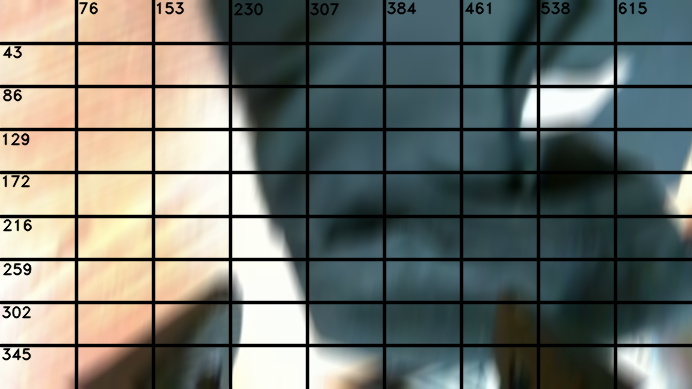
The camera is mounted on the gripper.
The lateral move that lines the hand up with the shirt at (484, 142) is 6 centimetres to the right.
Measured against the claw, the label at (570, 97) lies right.
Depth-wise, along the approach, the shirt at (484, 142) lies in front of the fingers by 13 centimetres.
